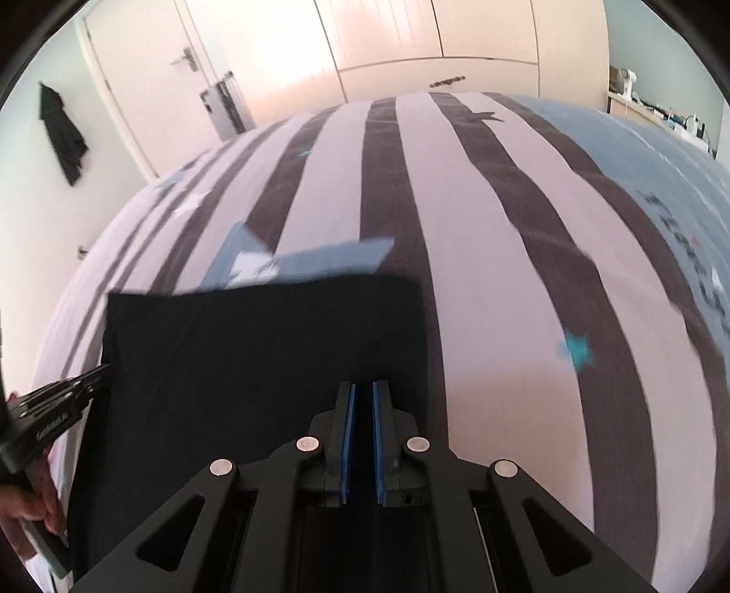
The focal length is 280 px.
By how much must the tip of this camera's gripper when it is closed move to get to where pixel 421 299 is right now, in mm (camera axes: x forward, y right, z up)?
(7, 26, 43)

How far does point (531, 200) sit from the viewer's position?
165 mm

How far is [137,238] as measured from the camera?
305 mm

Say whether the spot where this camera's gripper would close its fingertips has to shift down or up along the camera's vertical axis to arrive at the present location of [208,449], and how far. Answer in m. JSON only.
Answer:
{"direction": "down", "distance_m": 0.033}

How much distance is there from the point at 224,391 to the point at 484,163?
25.1cm

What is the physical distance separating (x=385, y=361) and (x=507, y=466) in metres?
0.070

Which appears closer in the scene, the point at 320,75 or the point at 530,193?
the point at 530,193

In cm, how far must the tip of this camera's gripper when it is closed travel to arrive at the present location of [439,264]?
7.5

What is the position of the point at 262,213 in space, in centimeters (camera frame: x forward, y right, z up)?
(22.1, -9.0, 8.5)

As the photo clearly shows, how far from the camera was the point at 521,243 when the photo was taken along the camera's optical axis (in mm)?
144

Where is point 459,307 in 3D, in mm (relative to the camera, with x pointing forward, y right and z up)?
(130, 44, 2)

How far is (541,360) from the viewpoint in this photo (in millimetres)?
105

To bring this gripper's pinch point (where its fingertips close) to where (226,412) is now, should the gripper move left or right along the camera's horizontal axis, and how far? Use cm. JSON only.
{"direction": "left", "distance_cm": 7.2}

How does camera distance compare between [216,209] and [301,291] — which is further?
[216,209]

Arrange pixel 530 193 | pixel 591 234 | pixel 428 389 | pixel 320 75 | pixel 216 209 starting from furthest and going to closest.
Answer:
pixel 320 75 > pixel 216 209 > pixel 530 193 > pixel 591 234 > pixel 428 389

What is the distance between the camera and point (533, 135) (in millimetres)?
229

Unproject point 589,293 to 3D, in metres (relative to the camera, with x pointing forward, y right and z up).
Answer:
(0.116, 0.118, 0.010)

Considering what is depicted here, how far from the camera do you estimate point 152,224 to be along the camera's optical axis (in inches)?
12.39

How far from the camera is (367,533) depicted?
8.5 cm

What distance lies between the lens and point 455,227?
162 mm

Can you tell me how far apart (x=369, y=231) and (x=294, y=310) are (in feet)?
0.225

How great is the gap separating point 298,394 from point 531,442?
10.2 centimetres

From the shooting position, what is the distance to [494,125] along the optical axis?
0.833 ft

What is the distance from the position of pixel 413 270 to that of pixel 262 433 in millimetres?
112

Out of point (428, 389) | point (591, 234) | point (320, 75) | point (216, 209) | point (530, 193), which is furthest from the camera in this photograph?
point (320, 75)

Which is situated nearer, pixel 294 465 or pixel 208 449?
pixel 294 465

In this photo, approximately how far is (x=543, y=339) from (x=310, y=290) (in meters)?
0.123
